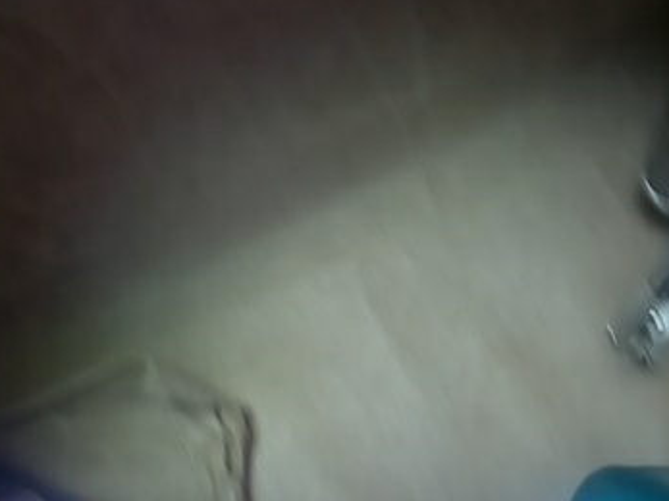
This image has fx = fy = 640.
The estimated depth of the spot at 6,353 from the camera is eleven centimetres.
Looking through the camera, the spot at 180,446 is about ten centimetres away.
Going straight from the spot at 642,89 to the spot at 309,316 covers seven centimetres.
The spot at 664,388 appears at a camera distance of ten centimetres.
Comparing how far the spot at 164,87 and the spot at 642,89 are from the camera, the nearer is the spot at 164,87.
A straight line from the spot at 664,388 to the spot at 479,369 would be three centimetres long.
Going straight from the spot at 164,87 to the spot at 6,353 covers five centimetres.
